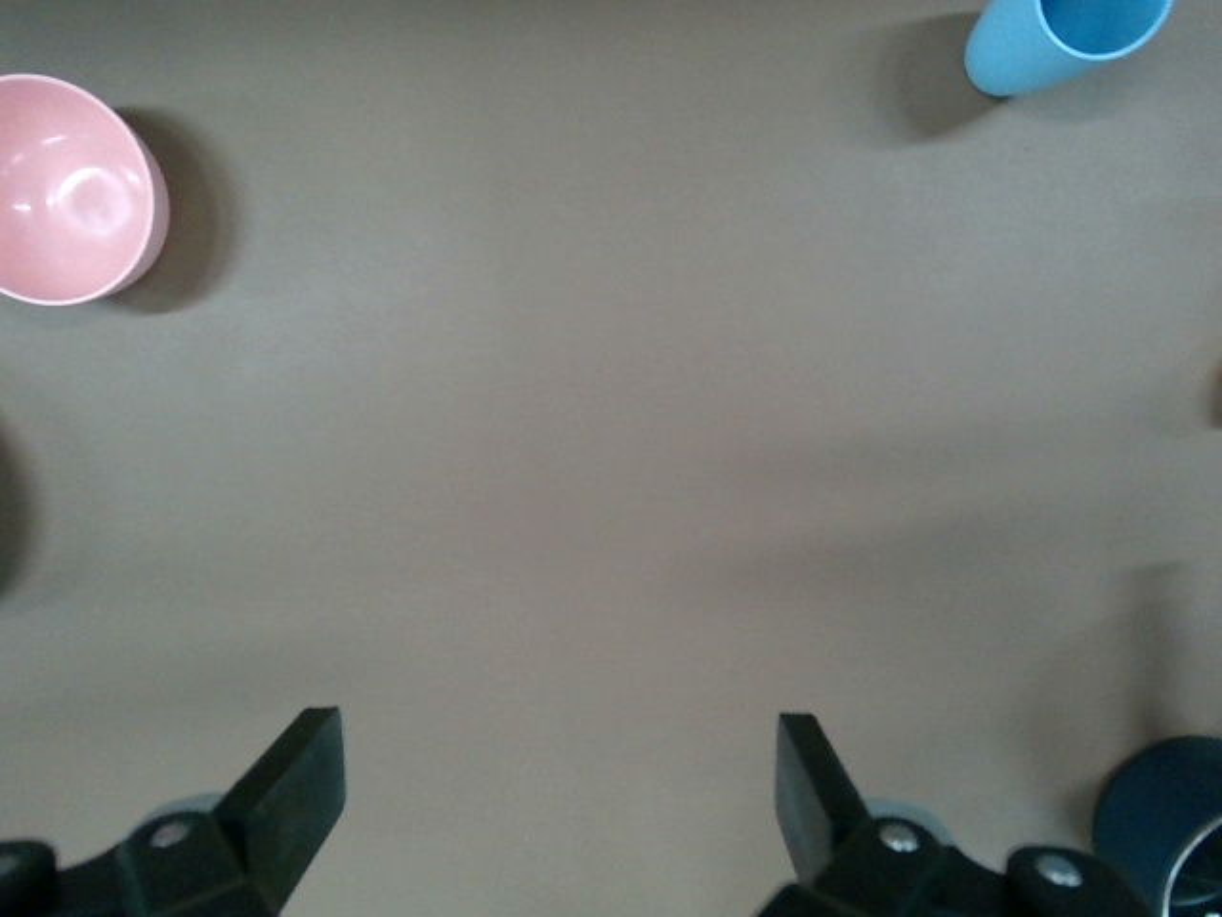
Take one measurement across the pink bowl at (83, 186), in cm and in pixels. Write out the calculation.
True span ≈ 12.6 cm
Edges: (84, 92), (84, 300)
Apparent span = 300 − 92 = 208 px
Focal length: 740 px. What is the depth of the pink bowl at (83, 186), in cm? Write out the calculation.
Depth = focal length × true span ÷ apparent span = 740 × 12.6 ÷ 208 = 44.8 cm
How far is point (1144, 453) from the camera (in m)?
0.542
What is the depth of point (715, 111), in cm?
49.7
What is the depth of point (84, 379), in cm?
51.9
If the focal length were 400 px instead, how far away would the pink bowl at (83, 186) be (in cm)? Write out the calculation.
Depth = focal length × true span ÷ apparent span = 400 × 12.6 ÷ 208 = 24.2 cm
